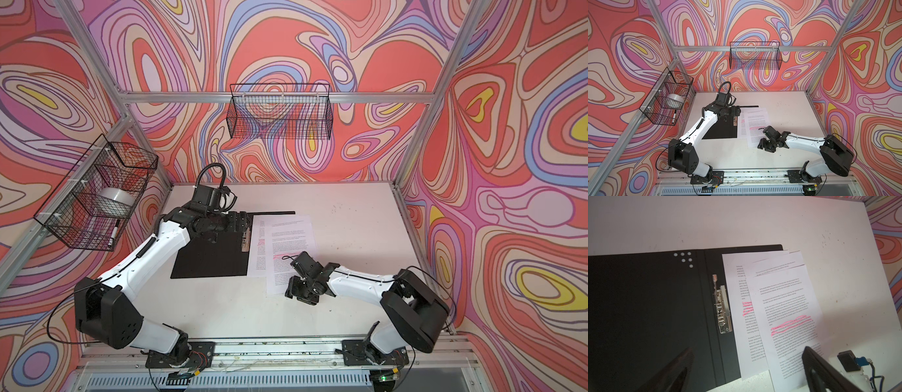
Distance from the fingertips to the files at x=783, y=301: 257 mm.
